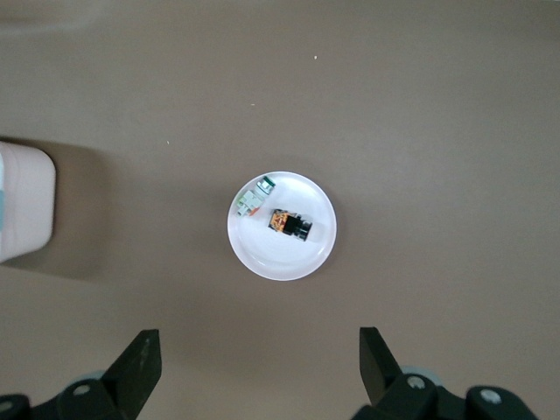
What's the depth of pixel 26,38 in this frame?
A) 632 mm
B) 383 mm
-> A)
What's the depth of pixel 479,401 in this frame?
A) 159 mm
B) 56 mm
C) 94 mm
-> C)
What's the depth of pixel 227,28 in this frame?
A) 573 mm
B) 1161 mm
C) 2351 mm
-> A)
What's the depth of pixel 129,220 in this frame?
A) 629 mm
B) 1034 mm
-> A)
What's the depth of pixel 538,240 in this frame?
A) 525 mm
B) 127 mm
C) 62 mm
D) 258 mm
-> A)
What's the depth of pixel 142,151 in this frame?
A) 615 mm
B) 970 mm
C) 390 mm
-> A)
